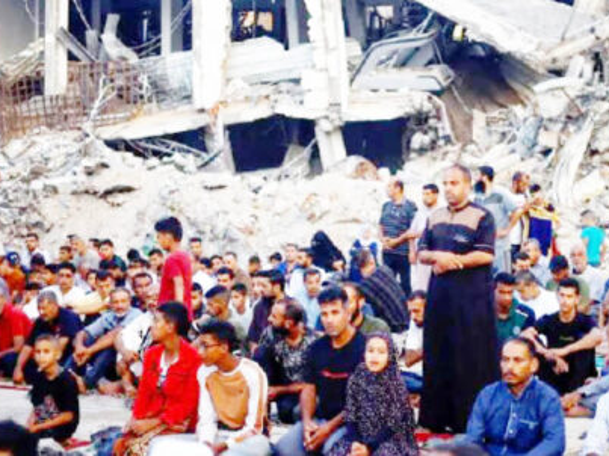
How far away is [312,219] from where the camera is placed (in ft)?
58.6

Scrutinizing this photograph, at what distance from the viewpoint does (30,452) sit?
15.7 ft

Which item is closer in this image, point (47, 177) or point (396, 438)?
point (396, 438)

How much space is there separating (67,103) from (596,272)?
511 inches

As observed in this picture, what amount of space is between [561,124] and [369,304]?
950cm

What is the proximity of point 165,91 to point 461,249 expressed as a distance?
1673 cm

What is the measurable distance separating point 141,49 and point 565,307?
19.6 metres

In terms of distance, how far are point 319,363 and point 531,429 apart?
1.44m

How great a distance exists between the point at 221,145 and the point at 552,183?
628 cm

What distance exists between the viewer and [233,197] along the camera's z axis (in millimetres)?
18305

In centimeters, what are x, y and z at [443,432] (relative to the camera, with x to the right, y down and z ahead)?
(87, 128, 726)

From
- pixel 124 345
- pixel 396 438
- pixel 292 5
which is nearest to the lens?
pixel 396 438

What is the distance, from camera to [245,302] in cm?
1091

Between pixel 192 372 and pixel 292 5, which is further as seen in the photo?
pixel 292 5

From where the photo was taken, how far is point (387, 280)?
10.6 metres

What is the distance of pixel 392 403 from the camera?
628 centimetres

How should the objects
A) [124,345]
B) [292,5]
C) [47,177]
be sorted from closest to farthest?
[124,345]
[47,177]
[292,5]

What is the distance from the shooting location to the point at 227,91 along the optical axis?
22.0 metres

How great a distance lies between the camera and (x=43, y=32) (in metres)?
27.3

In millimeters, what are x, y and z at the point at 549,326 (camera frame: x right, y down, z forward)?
(1804, 730, 8528)

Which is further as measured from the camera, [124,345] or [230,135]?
[230,135]

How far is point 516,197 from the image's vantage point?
11.5 metres

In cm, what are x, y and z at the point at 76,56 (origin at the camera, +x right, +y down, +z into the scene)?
(-469, -353, 2426)
